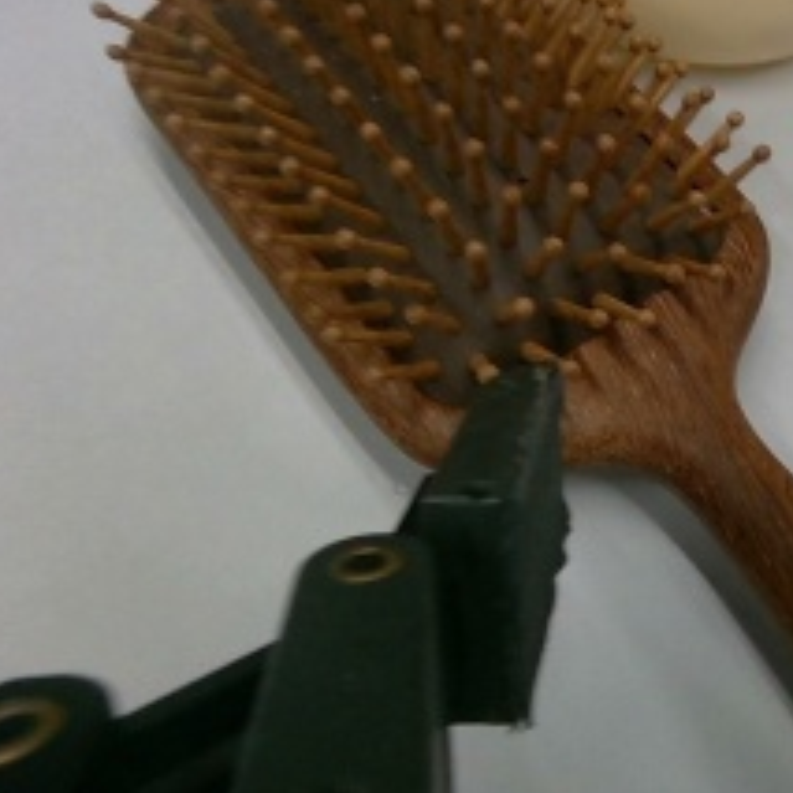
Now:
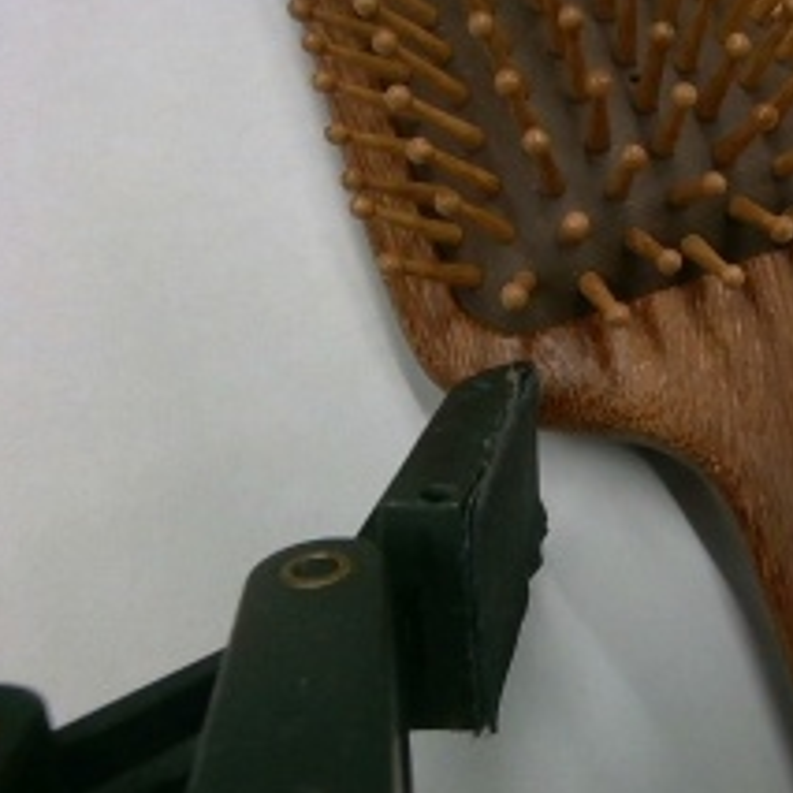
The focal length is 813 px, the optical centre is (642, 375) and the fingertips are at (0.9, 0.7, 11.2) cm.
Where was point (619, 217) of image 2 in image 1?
[541, 292]
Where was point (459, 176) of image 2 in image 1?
[407, 290]
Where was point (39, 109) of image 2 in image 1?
out of view
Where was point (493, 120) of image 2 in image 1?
[420, 239]
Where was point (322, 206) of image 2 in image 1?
[265, 321]
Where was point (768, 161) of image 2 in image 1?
[642, 224]
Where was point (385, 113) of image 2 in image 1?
[336, 252]
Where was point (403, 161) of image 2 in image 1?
[359, 286]
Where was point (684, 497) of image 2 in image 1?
[645, 502]
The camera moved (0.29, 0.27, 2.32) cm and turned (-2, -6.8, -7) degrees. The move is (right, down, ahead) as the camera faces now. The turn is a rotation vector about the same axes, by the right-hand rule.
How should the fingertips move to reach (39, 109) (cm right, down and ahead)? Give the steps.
Match in image 1: out of view, so can't triangulate
Estimated depth ≈ 13.8 cm
Right of the camera ≈ -10.4 cm
Down from the camera ≈ -4.6 cm
From the fingertips = (right, down, depth) - fingertips = (-10.4, -4.6, 13.8) - (0.9, 0.7, 11.2) = (-11.3, -5.3, 2.6) cm
Between the fingers? no
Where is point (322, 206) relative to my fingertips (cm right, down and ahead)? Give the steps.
Match in image 1: (265, 321)
Lens distortion: small
With the camera's turn undone = (265, 321) rotated by (2, 6.8, 7) degrees = (386, 258)
Disparity in x = 386 - 322 = 64 px
Pixels from centre = 386 - 642 = -256 px
Depth = (focal length * move right - pixels from centre * move ahead) / disparity = (813 * 0.29 - (-256) * 2.32) / 64 = (235.77 - (-593.92)) / 64 = 829.69 / 64 = 13.0 cm
Right of the camera = (x - centre x) * depth / focal length = (322 - 642) * 13.0 / 813 = -5.1 cm
Down from the camera = (y - centre y) * depth / focal length = (206 - 375) * 13.0 / 813 = -2.7 cm
From the fingertips = (right, down, depth) - fingertips = (-5.1, -2.7, 13.0) - (0.9, 0.7, 11.2) = (-6.0, -3.4, 1.8) cm
Between the fingers? no
